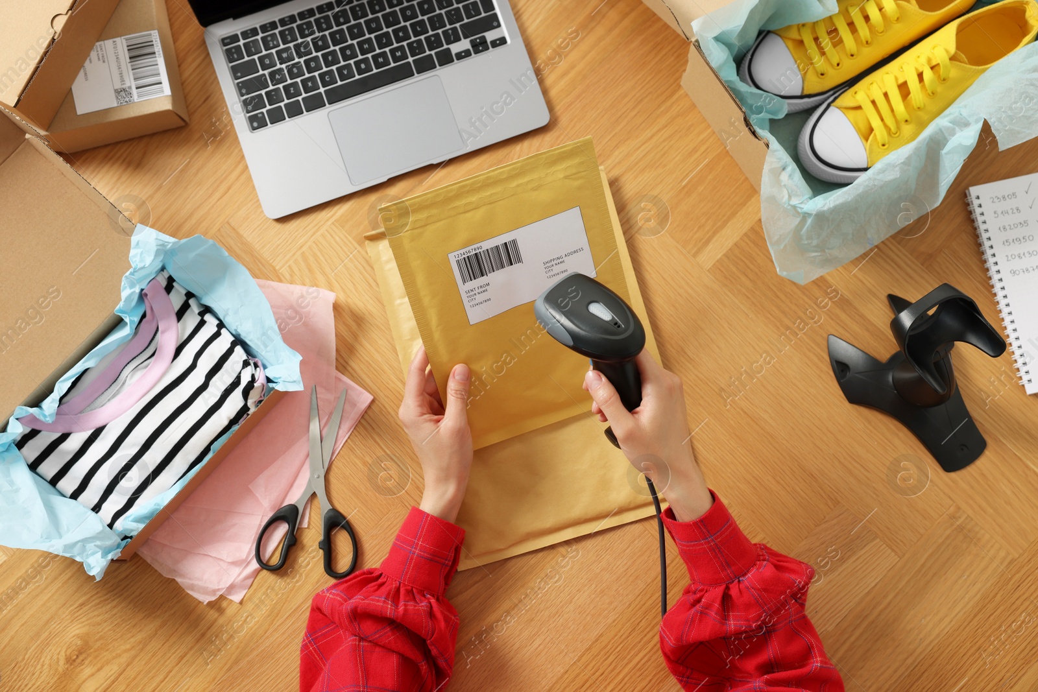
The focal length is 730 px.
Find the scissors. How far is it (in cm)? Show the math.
Location: (311, 489)
Edge pixels: (314, 385), (325, 572)
Size in the image = √((325 - 314)² + (572 - 385)²) = 187 px
Real size ≈ 15.2 cm
Depth = focal length · real size / size in the image = 730 · 15.2 / 187 = 59.3 cm
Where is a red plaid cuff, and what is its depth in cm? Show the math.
Location: (712, 545)
Edge pixels: (667, 508), (745, 574)
Size in the image = √((745 - 667)² + (574 - 508)²) = 102 px
Real size ≈ 7.5 cm
Depth = focal length · real size / size in the image = 730 · 7.5 / 102 = 53.7 cm
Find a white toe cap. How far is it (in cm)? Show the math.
Location: (838, 141)
Edge pixels: (821, 115), (859, 168)
Size in the image = √((859 - 821)² + (168 - 115)²) = 65 px
Real size ≈ 5.3 cm
Depth = focal length · real size / size in the image = 730 · 5.3 / 65 = 59.5 cm
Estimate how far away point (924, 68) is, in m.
0.577
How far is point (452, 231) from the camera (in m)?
0.567
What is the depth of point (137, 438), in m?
0.545
